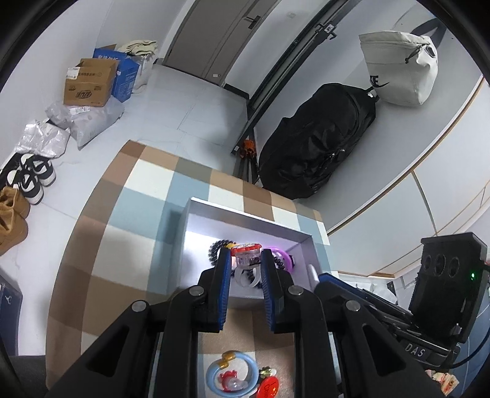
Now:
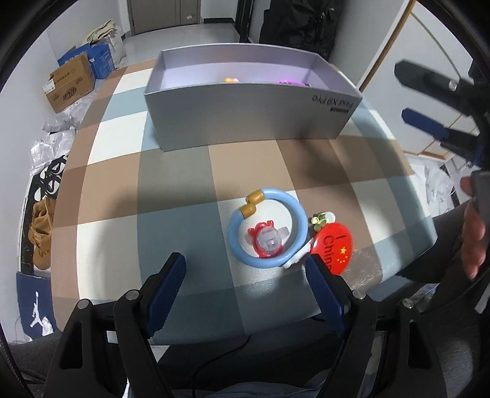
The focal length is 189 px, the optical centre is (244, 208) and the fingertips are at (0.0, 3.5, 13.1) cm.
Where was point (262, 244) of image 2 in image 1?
[228, 384]
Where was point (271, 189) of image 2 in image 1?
[240, 353]
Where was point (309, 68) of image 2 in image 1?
[299, 242]
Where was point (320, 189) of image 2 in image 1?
[271, 351]
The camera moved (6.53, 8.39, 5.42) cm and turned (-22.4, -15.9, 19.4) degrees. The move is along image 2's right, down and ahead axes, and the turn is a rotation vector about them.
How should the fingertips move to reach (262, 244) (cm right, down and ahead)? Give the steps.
Same point in image 1: (228, 384)
Lens distortion: too large to triangulate
Depth by eye ≈ 11.6 cm
Right of the camera = (x − centre x) × depth ÷ focal length = (262 − 244) × 11.6 ÷ 189 = 1.1 cm
Down from the camera = (y − centre y) × depth ÷ focal length = (244 − 208) × 11.6 ÷ 189 = 2.2 cm
Offset = (right, down, depth) − fingertips = (1.1, 2.2, 11.6) − (0.0, 3.5, 13.1) = (1.1, -1.3, -1.5) cm
Between the fingers? maybe
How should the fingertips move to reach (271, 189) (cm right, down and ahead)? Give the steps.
Same point in image 1: (240, 353)
Lens distortion: too large to triangulate
Depth by eye ≈ 13.7 cm
Right of the camera = (x − centre x) × depth ÷ focal length = (271 − 244) × 13.7 ÷ 189 = 2.0 cm
Down from the camera = (y − centre y) × depth ÷ focal length = (189 − 208) × 13.7 ÷ 189 = -1.4 cm
Offset = (right, down, depth) − fingertips = (2.0, -1.4, 13.7) − (0.0, 3.5, 13.1) = (2.0, -4.9, 0.6) cm
Between the fingers? no
